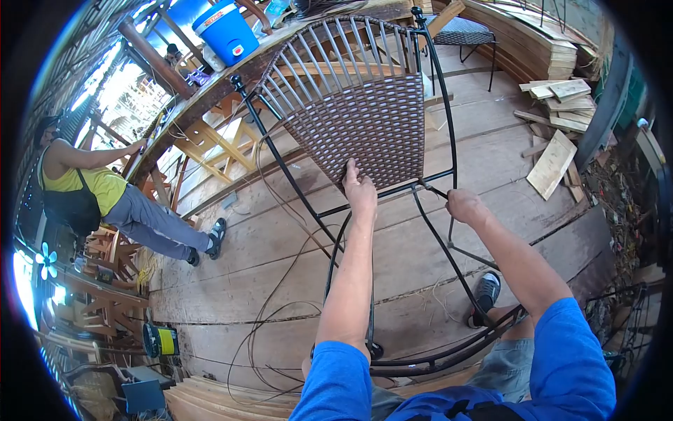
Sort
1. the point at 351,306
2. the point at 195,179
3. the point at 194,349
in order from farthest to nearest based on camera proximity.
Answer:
the point at 195,179
the point at 194,349
the point at 351,306

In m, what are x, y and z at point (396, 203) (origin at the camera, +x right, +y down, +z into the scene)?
(0.262, -0.065, 1.022)

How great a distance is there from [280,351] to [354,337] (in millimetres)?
822

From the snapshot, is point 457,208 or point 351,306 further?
point 457,208

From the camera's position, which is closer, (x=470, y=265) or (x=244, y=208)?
(x=470, y=265)

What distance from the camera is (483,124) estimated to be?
3.123ft

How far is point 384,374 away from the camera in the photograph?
30.7 cm

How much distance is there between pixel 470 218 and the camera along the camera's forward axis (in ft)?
1.174

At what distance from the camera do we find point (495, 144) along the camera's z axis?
0.890 meters

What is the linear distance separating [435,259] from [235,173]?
1.441 meters

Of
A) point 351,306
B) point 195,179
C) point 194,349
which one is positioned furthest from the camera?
point 195,179

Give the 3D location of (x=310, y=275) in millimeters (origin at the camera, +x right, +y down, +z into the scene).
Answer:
(-153, 277, 1000)

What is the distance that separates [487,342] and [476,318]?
48.1cm

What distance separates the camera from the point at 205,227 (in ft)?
4.493

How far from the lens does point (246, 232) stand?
1201 millimetres

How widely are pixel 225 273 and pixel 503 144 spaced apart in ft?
5.878

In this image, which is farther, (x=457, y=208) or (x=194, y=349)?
(x=194, y=349)

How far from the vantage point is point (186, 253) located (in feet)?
4.044

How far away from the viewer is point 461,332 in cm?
69.9

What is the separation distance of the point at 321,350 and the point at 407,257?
671mm

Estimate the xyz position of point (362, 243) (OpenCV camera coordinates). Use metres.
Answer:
(0.035, 0.047, 0.383)

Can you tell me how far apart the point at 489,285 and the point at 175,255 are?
1826mm

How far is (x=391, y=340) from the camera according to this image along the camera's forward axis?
2.554ft
